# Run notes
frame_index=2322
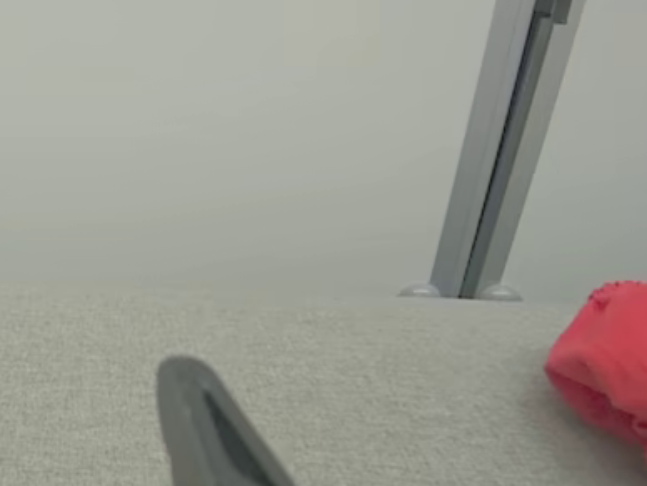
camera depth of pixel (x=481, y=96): 77 cm.
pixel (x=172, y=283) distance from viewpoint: 78 cm.
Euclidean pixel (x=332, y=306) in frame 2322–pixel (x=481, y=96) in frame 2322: 35 cm.
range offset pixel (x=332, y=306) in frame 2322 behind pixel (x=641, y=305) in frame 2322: 11 cm.
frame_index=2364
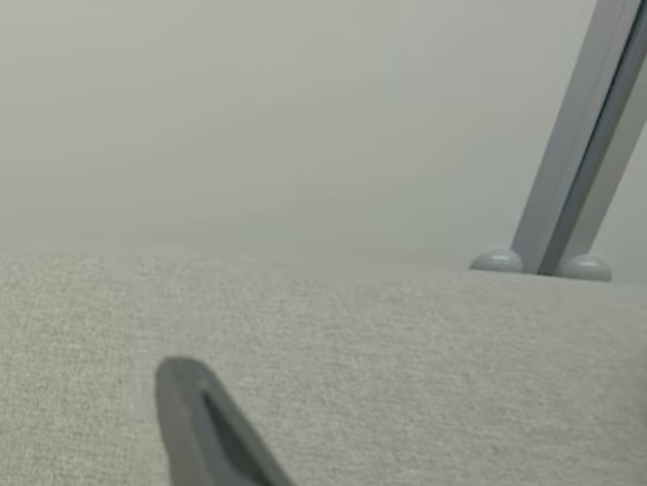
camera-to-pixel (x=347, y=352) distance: 35 cm.
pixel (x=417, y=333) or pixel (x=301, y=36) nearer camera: Pixel (x=417, y=333).
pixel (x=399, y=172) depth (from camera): 73 cm.
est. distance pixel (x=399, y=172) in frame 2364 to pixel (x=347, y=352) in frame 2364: 40 cm.
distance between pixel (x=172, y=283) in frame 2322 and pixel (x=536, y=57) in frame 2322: 35 cm.
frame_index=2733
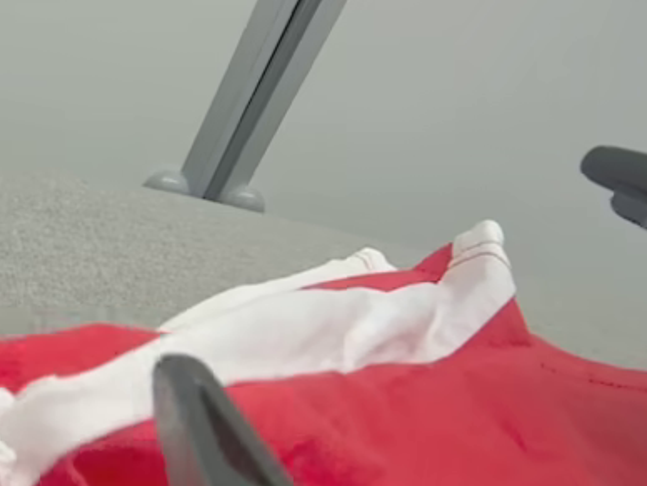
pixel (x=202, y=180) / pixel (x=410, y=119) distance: 17 cm.
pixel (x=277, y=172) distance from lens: 73 cm.
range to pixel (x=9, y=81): 59 cm.
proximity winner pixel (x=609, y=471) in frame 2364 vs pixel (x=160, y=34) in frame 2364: Pixel (x=609, y=471) in frame 2364.
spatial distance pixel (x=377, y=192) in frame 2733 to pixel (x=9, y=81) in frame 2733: 34 cm.
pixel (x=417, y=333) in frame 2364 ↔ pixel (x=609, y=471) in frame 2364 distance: 10 cm.
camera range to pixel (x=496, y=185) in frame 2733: 81 cm.
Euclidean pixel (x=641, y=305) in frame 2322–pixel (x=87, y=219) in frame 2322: 50 cm.
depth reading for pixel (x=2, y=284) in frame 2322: 45 cm.
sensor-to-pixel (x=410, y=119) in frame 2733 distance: 74 cm.
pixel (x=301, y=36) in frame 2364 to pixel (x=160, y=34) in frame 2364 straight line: 11 cm.
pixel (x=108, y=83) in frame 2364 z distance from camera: 67 cm.
